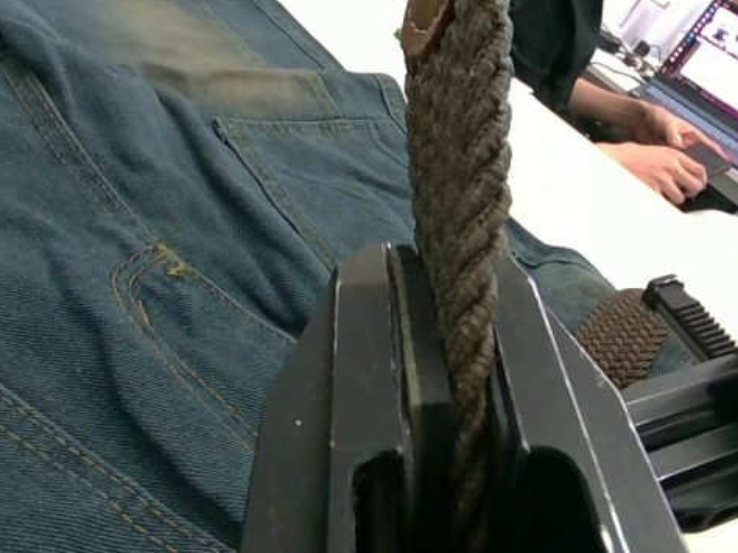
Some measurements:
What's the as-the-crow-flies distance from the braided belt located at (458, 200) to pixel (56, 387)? 15.3 centimetres.
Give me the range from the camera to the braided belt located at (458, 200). 6.8 centimetres.
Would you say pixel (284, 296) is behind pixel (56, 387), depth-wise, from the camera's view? Yes.
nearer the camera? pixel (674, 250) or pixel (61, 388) Pixel (61, 388).
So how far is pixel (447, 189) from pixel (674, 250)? 54.3 centimetres.
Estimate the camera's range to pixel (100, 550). 15.4 centimetres.
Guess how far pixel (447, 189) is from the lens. 7.1 centimetres.
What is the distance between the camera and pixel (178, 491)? 17.1 centimetres.
